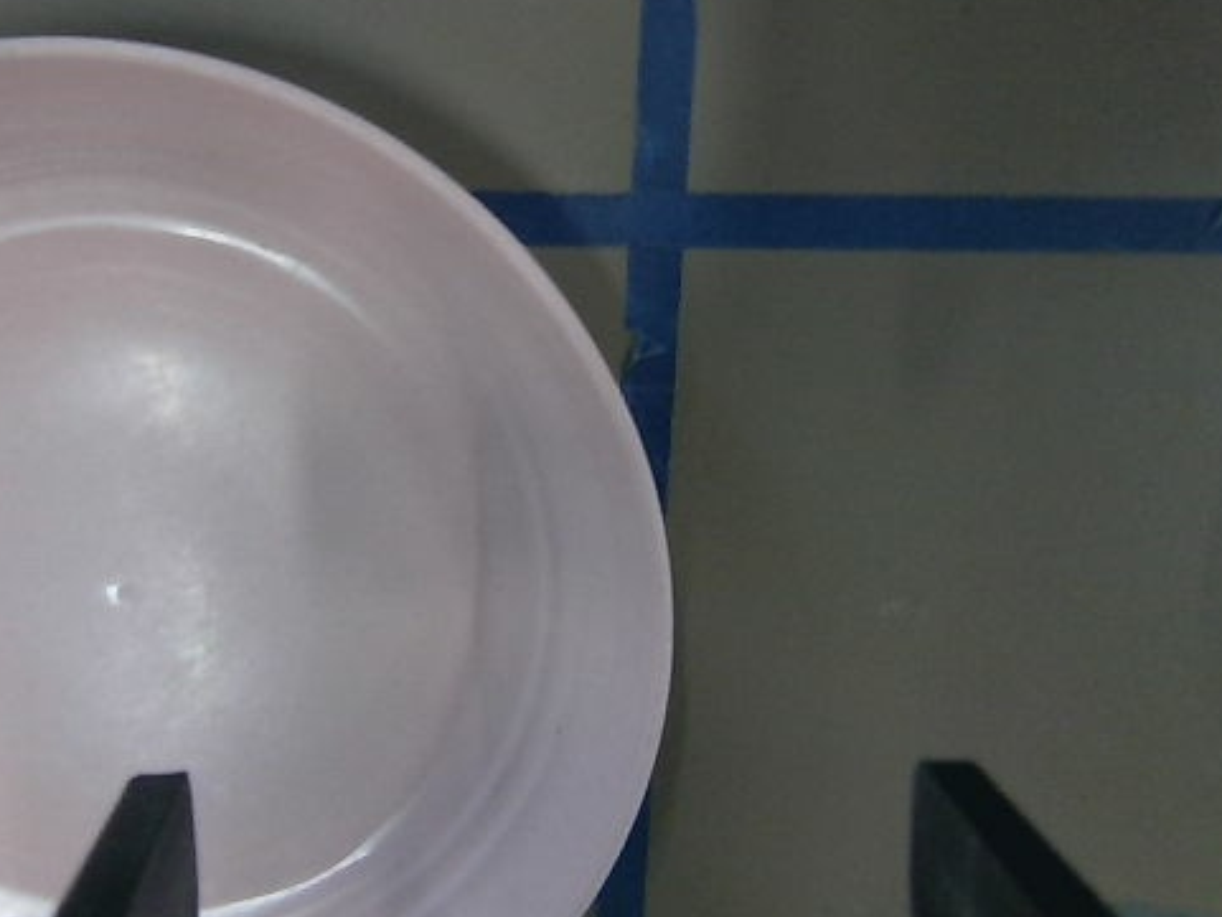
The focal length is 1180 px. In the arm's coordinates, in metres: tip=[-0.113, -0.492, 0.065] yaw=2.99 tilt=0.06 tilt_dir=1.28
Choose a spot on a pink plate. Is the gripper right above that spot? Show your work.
Pink plate: pixel (110, 420)
Where the gripper would land: (523, 607)
Gap right in the image: about -0.077 m
Gap up in the image: about 0.039 m
Image right, in the arm's axes = (cos(yaw), sin(yaw)) = (cos(2.99), sin(2.99)) = (-0.989, 0.151)
Image up, in the arm's axes = (-sin(yaw), cos(yaw)) = (-0.151, -0.989)
Move = gap right * image right + gap up * image up = -0.077 * (-0.989, 0.151) + 0.039 * (-0.151, -0.989) = (0.070, -0.050) m
New position = tip + move = (-0.113, -0.492) + (0.070, -0.050) = (-0.043, -0.542) m
Distance to move = sqrt(0.070^2 + (-0.050)^2) = 0.086 m
Lined up (within 0.02 m)? 0.086 >= 0.02, so no
